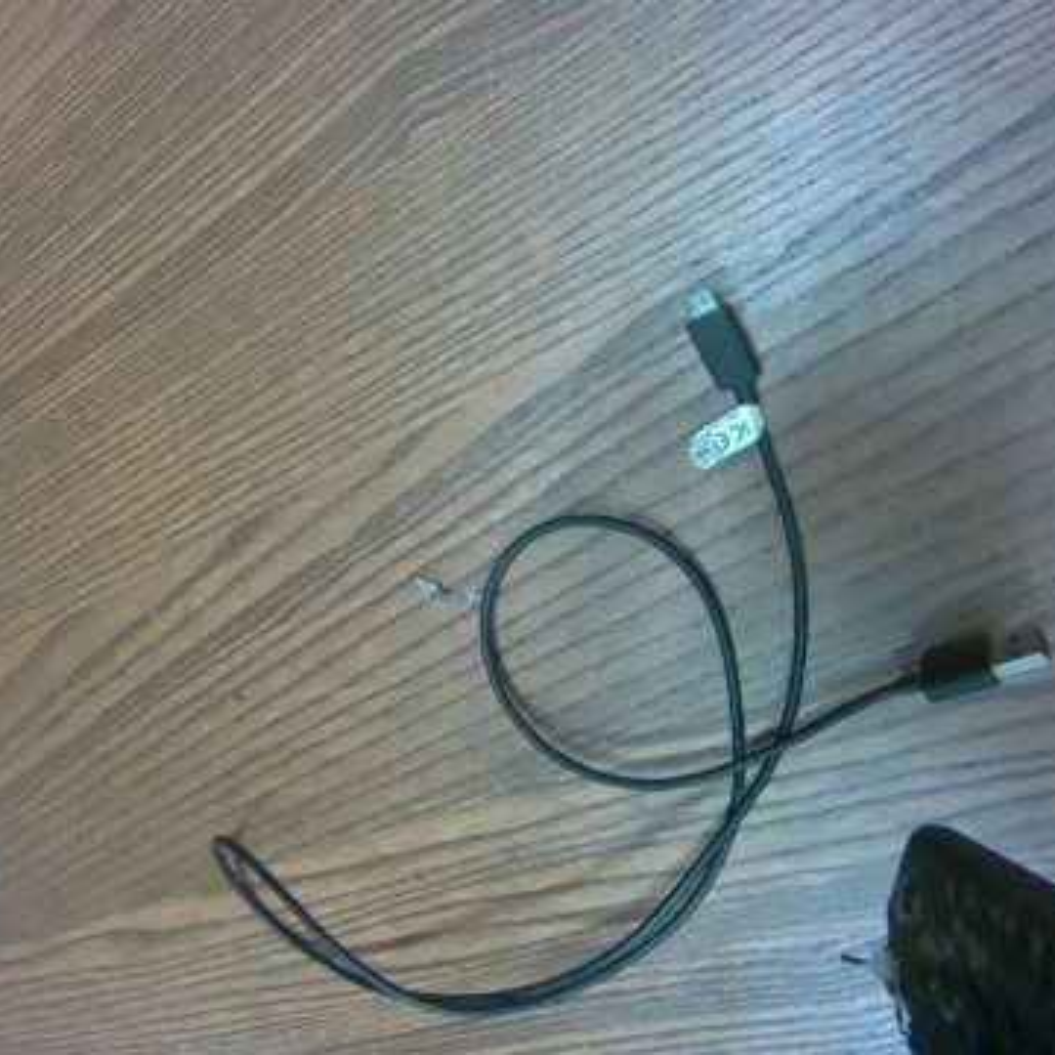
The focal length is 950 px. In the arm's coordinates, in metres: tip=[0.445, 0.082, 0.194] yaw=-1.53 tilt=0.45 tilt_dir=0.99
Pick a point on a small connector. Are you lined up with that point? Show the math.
Small connector: pixel (980, 660)
Going straight down, the gripper lands at: (687, 532)
Offset right in the picture: about 0.078 m
Offset up in the picture: about -0.027 m
Picture right, in the arm's axes = (cos(yaw), sin(yaw)) = (cos(-1.53), sin(-1.53)) = (0.041, -0.999)
Picture up, in the arm's axes = (-sin(yaw), cos(yaw)) = (0.999, 0.041)
Move = offset right * picture right + offset up * picture up = 0.078 * (0.041, -0.999) + (-0.027) * (0.999, 0.041) = (-0.024, -0.079) m
New position = tip + move = (0.445, 0.082) + (-0.024, -0.079) = (0.421, 0.003) m
Length of the move = sqrt((-0.024)^2 + (-0.079)^2) = 0.083 m
Lined up (within 0.02 m)? 0.083 >= 0.02, so no
